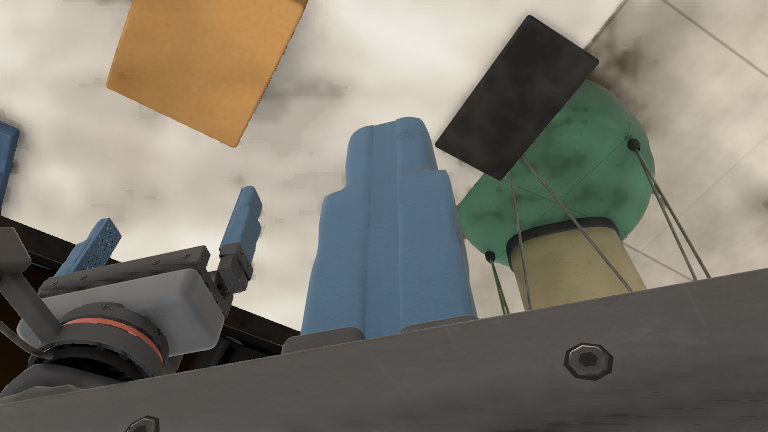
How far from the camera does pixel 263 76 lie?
52.1cm

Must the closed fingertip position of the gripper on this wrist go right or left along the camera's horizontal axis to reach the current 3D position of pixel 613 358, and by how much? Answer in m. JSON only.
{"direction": "right", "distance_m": 0.020}

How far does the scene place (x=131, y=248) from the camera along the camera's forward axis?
0.779 m

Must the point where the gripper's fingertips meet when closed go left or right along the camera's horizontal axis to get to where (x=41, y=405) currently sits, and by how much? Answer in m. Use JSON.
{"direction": "left", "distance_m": 0.047}

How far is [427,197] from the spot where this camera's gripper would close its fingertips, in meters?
0.042

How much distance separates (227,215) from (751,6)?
1364mm

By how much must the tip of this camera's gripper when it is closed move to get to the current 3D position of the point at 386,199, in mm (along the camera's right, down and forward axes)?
(-2, 13, -35)

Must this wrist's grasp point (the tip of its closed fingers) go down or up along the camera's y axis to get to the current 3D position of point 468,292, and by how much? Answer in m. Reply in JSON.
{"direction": "down", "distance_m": 0.028}

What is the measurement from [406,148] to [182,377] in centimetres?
7.5

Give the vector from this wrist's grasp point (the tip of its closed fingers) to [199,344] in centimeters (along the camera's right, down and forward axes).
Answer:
(-11.3, 9.3, 18.8)

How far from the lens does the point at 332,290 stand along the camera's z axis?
0.097 meters

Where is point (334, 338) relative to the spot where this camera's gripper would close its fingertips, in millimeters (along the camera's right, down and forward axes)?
(-10, 34, -69)

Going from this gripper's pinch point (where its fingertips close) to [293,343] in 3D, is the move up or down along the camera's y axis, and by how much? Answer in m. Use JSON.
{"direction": "down", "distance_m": 0.035}

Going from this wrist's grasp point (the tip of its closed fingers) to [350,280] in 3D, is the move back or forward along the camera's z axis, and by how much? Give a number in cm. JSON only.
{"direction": "back", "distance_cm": 5.5}

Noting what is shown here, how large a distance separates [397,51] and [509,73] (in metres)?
0.125

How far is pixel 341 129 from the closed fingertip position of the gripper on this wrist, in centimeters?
53.3

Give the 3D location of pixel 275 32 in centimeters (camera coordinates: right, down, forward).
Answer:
(-9.5, -16.0, 49.8)

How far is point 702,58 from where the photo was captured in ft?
4.783

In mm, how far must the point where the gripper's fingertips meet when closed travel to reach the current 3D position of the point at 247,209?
270

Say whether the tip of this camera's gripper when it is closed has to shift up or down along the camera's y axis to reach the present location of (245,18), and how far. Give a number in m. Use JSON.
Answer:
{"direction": "up", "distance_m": 0.154}
